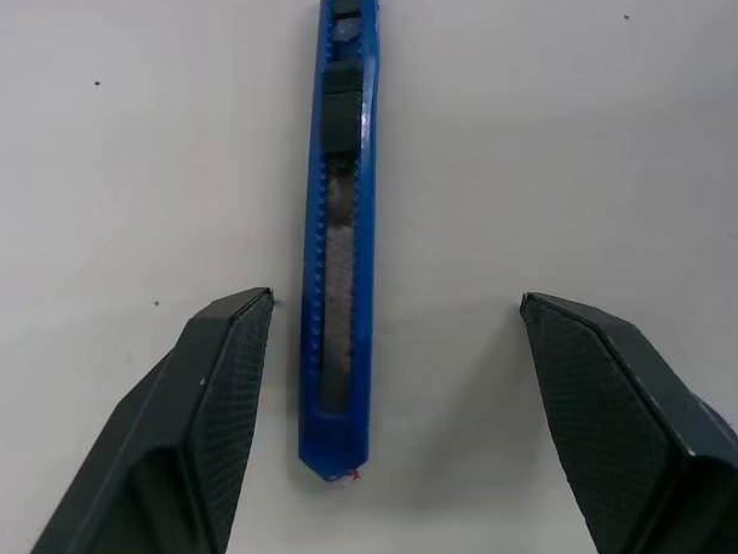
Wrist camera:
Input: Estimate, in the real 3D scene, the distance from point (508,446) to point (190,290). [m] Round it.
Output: 0.08m
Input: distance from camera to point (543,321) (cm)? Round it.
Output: 9cm
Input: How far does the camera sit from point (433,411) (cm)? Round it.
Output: 11cm
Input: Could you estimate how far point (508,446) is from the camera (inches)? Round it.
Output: 4in
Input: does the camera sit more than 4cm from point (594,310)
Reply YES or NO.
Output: YES
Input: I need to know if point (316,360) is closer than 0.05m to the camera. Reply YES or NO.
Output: NO
